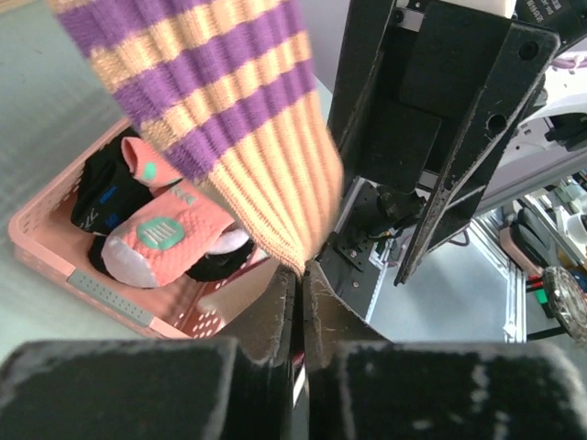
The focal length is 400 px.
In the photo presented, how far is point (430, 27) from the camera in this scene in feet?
0.598

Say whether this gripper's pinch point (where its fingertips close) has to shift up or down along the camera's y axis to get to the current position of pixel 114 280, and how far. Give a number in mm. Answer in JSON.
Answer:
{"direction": "down", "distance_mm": 47}

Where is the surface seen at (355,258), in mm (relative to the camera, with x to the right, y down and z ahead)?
(107, 67, 675)

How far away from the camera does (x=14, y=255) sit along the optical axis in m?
0.392

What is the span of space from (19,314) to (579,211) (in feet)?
5.348

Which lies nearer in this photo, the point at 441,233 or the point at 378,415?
the point at 378,415

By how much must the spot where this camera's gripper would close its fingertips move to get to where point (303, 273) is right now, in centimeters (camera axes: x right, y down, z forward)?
(0.1, -0.1, -2.3)

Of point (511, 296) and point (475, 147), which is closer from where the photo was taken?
point (475, 147)

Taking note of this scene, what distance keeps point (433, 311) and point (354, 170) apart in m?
0.618

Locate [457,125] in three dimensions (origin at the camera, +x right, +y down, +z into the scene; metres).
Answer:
(0.084, -0.049, 0.199)

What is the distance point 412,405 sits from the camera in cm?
3.0

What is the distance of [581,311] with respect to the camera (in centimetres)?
164.8

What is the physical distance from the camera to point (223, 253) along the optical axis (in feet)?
1.498

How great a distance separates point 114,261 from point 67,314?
0.227ft

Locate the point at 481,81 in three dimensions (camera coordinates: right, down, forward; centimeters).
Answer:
(8.9, -6.5, 18.2)

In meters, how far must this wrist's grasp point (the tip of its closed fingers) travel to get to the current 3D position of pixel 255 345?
0.077

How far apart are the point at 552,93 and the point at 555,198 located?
1.307 meters

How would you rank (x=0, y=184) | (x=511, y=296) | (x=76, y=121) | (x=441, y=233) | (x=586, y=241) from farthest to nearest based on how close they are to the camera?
1. (x=586, y=241)
2. (x=511, y=296)
3. (x=76, y=121)
4. (x=0, y=184)
5. (x=441, y=233)

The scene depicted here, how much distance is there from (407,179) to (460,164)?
0.176ft

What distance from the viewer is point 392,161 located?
0.740ft

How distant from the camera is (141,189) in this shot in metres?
0.467

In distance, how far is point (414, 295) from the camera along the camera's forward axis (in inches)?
29.37

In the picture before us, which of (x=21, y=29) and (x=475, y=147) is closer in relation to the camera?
(x=475, y=147)

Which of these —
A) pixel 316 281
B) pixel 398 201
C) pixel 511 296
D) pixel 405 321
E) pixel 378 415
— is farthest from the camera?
pixel 511 296

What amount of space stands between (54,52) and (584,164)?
3.102 feet

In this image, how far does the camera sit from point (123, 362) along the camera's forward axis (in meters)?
0.033

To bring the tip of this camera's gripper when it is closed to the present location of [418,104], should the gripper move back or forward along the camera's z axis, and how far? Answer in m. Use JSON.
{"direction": "forward", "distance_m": 0.053}
